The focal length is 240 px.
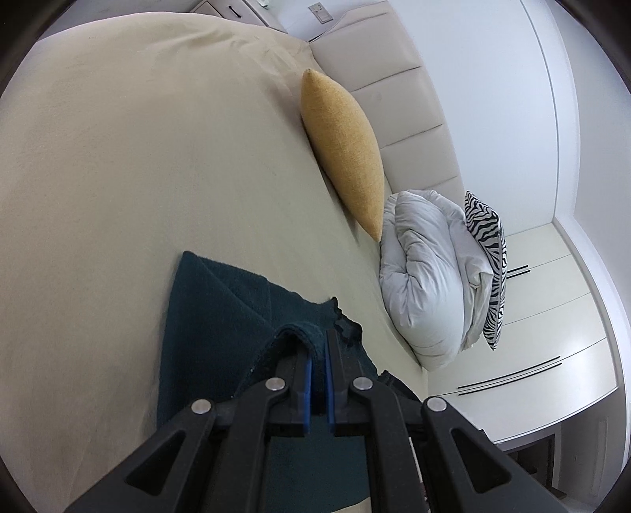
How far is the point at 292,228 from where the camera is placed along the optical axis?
0.977 ft

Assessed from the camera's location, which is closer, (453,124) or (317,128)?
(317,128)

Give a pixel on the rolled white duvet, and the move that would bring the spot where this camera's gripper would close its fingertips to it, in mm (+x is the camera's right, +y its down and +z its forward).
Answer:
(425, 276), offset (283, -20, 449)

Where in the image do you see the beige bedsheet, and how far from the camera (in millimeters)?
(138, 158), 125 millimeters

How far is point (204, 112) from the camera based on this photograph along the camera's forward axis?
0.19m

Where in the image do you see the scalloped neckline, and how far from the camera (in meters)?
[342,322], 0.349 meters

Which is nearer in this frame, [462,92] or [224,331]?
[224,331]

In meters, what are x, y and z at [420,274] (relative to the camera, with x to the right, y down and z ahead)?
(0.273, 0.010, 0.589)

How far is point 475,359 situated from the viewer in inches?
56.49

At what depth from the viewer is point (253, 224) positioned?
0.23 meters

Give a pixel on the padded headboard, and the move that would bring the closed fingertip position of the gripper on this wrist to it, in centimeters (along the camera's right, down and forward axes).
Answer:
(395,90), offset (46.8, -109.5, 94.4)

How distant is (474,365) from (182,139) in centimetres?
197.3

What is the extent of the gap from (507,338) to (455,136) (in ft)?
5.04

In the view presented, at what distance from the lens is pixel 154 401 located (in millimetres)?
103

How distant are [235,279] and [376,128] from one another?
1.45m

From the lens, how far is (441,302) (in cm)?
56.7

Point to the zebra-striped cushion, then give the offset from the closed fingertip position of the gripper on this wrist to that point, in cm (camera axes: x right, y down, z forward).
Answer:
(497, 270), offset (52.9, -3.7, 42.6)

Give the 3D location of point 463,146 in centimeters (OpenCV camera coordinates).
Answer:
(106.4, -89.9, 133.1)

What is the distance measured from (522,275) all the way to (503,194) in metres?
0.71

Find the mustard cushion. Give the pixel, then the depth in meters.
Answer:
(342,158), 0.422 meters

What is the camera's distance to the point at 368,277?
0.54 meters

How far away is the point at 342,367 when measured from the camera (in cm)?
8.8

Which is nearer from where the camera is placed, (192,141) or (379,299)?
(192,141)
